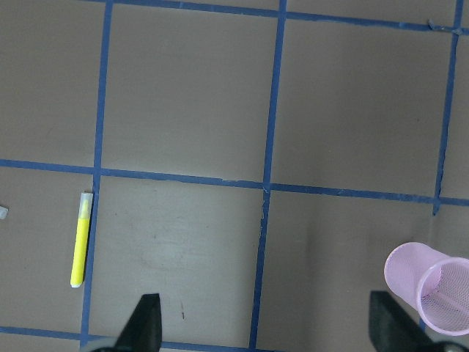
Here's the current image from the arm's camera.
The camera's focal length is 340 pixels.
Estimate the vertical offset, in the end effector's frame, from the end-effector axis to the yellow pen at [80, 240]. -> 2.5 inches down
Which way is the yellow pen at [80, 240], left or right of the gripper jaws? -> Left
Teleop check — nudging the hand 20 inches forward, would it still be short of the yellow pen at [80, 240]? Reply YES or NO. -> NO
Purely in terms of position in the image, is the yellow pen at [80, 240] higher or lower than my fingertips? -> Higher
